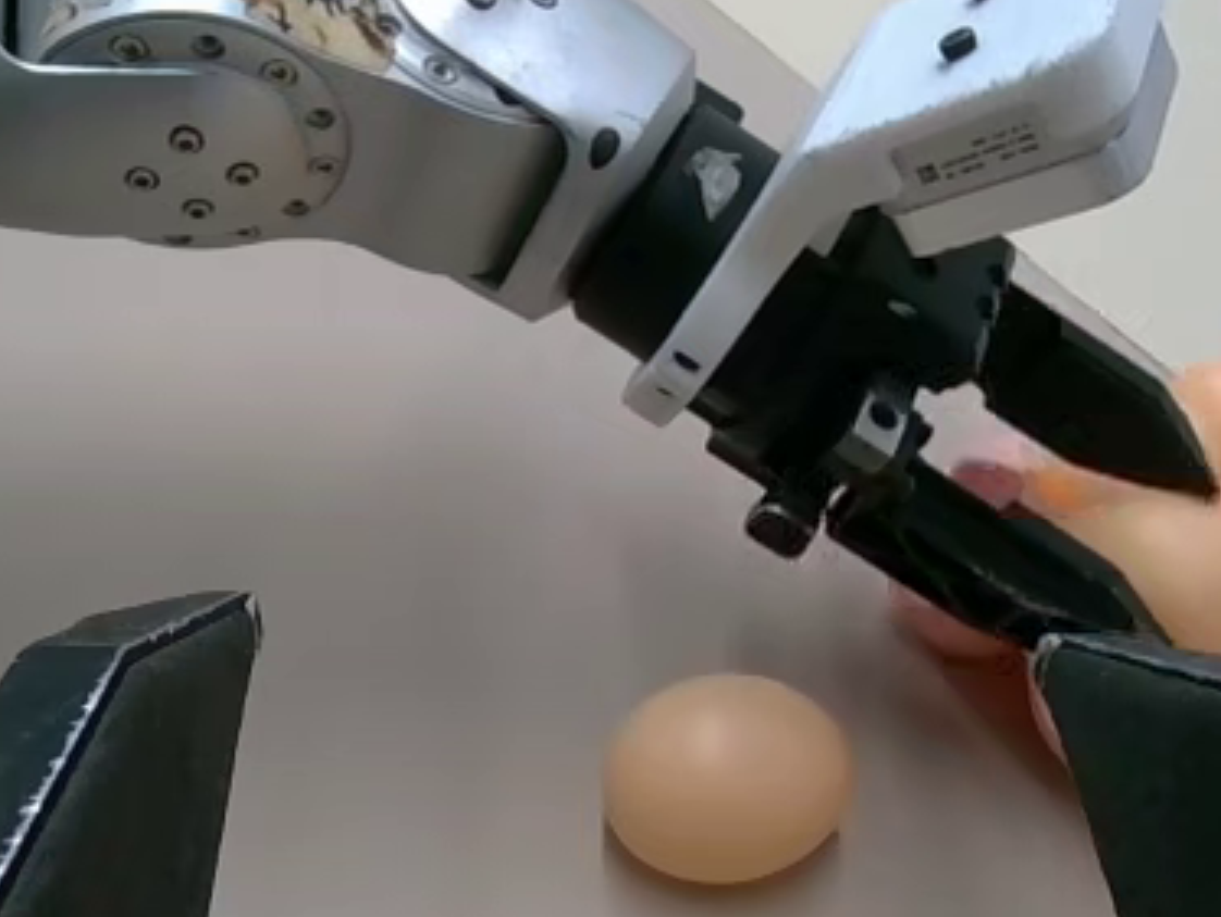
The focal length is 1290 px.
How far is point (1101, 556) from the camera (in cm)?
27.7
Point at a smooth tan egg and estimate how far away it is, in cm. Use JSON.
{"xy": [726, 768], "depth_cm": 23.4}
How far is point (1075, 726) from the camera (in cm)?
10.0
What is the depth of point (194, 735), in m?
0.09
